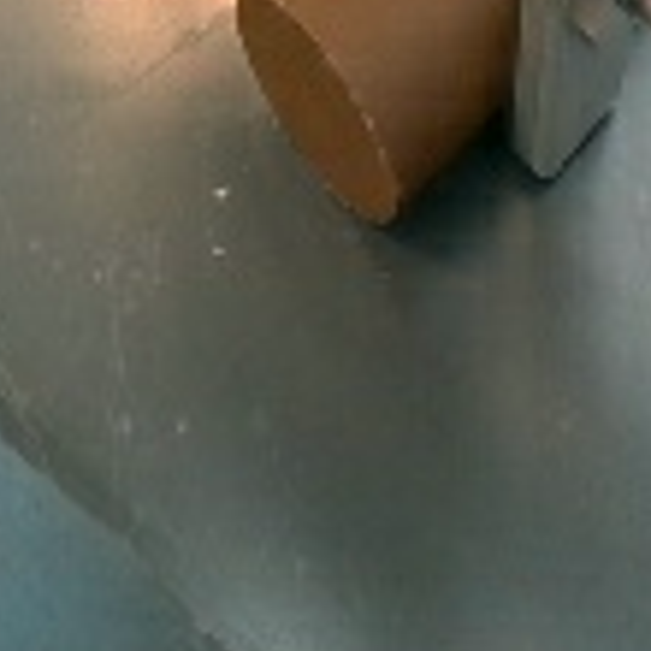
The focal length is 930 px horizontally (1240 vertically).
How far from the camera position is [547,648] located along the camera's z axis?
11.2 cm

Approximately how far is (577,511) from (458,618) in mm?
19

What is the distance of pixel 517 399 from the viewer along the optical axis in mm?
124

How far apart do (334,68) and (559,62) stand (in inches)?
1.24

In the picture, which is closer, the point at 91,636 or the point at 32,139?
the point at 91,636

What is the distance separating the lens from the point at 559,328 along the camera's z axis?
0.128 metres

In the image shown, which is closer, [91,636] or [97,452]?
[91,636]

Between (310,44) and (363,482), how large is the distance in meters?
0.045

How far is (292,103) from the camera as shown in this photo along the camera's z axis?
0.137 meters

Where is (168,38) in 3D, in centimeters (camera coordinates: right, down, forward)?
(-2.6, -3.6, 15.2)

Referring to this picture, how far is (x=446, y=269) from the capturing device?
0.435 feet

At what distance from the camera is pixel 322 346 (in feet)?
0.424

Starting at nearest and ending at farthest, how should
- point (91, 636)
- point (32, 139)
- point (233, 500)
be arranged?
point (91, 636) → point (233, 500) → point (32, 139)

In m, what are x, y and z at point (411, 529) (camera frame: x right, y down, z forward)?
(0.011, 0.019, 0.119)

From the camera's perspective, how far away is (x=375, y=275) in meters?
0.133

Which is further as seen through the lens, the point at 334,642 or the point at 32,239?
the point at 32,239

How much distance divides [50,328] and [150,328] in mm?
14

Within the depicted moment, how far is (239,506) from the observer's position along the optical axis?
4.78 inches

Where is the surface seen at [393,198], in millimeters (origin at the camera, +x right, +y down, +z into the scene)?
(10, -14, 130)

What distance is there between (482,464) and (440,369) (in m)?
0.012

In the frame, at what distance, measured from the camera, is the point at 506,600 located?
115mm

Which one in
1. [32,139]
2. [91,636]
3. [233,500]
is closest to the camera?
[91,636]

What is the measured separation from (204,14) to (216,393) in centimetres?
5.3
